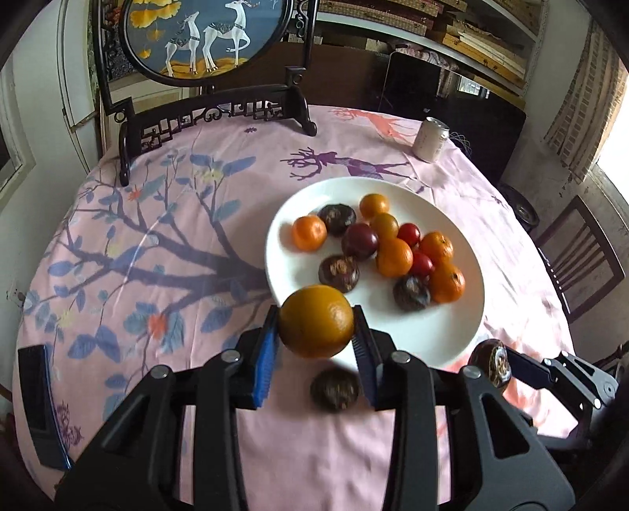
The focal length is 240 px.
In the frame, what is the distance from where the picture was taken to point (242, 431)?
0.151 m

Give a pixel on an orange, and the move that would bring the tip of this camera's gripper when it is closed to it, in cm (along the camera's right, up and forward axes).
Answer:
(316, 320), offset (0.1, 0.5, -3.2)

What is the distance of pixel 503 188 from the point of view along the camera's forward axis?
3.577 feet

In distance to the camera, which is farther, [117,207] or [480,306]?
[117,207]

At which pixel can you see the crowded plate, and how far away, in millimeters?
[460,333], 208 millimeters

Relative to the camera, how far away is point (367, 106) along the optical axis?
3.331ft

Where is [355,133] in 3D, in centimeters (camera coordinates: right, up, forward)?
(9.0, 25.4, 48.4)

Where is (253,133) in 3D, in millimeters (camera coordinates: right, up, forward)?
(-122, 231, 431)

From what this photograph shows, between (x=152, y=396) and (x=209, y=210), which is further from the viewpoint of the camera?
(x=209, y=210)

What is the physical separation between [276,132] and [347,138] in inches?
5.72

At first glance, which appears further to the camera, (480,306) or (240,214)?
(240,214)

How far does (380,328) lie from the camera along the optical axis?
0.722ft

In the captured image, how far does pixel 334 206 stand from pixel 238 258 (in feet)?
0.413

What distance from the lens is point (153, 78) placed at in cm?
25.7

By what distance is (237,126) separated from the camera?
44.7 centimetres

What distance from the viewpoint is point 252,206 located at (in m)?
0.302

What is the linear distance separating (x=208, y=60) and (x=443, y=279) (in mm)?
486

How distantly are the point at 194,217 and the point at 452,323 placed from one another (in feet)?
1.099

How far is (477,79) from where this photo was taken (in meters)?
0.829
